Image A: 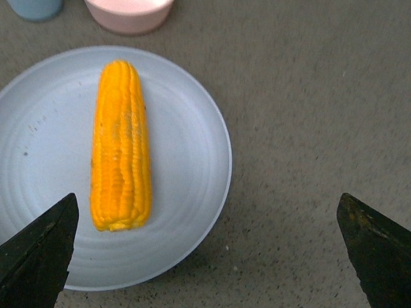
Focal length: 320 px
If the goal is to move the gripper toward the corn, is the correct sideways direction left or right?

left

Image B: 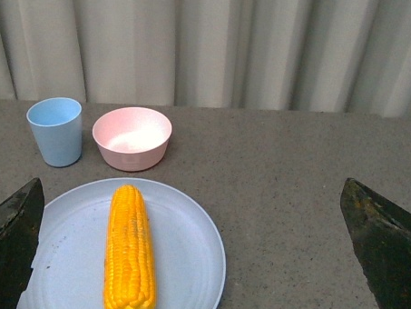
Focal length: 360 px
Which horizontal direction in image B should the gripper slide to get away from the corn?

right

